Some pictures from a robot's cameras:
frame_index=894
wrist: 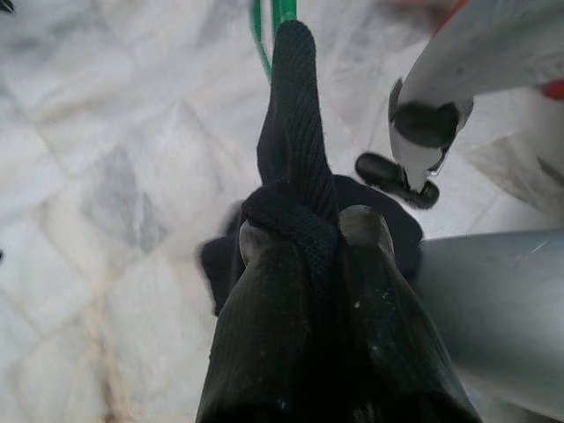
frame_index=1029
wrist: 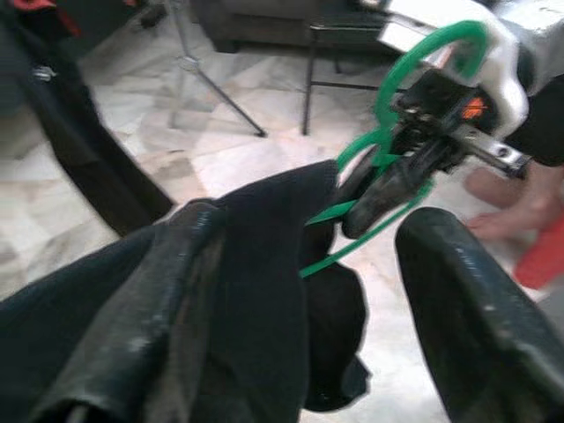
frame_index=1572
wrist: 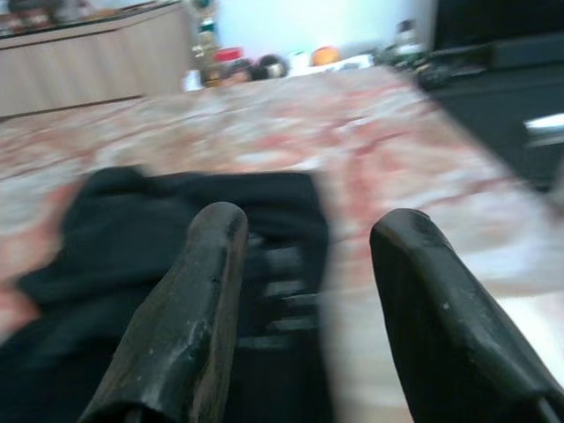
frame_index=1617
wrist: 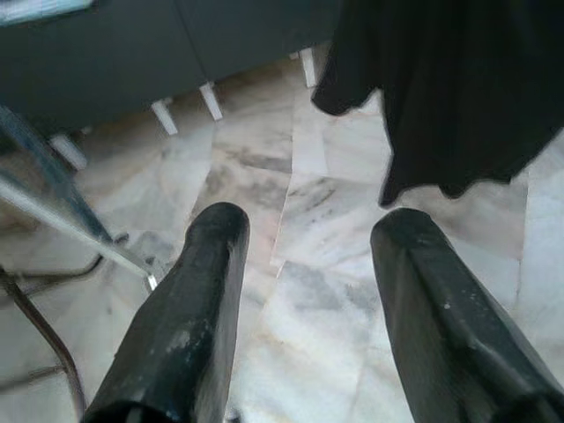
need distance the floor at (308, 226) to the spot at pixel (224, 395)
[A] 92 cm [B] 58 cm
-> A
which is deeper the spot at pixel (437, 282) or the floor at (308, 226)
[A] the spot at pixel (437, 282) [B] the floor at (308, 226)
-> B
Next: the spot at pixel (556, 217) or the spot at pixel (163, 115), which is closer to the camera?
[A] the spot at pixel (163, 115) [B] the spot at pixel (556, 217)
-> B
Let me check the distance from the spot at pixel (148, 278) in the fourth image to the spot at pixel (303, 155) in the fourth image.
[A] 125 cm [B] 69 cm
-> B
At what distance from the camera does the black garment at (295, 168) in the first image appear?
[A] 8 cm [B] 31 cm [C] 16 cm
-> A
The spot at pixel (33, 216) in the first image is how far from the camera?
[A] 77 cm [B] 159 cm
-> A
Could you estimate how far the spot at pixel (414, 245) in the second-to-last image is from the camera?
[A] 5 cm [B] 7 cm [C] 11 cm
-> B
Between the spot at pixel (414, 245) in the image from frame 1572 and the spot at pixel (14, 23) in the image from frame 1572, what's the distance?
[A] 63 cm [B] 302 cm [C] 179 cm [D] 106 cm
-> D
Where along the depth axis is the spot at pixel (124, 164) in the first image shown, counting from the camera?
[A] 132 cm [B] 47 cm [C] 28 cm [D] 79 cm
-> D
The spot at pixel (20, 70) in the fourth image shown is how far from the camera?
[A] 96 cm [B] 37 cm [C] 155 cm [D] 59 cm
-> A
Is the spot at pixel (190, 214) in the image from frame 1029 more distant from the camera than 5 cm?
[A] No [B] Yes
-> B
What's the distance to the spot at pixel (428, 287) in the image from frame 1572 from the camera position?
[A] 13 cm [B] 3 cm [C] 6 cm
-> C
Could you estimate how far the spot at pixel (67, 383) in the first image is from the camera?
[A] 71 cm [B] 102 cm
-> A
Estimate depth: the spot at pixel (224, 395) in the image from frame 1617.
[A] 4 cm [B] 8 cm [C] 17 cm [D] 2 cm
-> B
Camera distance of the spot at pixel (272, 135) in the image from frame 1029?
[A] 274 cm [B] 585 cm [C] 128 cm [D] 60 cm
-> C
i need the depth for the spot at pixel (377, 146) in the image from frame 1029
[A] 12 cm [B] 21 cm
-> B
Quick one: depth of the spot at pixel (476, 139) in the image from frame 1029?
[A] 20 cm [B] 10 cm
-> A
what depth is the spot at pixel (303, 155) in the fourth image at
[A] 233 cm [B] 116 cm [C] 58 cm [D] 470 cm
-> B
